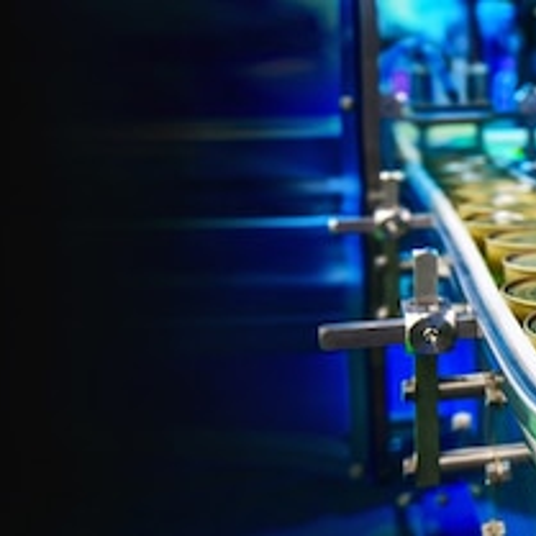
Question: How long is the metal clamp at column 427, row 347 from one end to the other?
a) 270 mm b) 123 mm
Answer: b

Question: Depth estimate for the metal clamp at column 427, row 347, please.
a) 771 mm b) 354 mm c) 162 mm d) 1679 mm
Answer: a

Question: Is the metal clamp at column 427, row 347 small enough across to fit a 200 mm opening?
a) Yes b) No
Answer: a

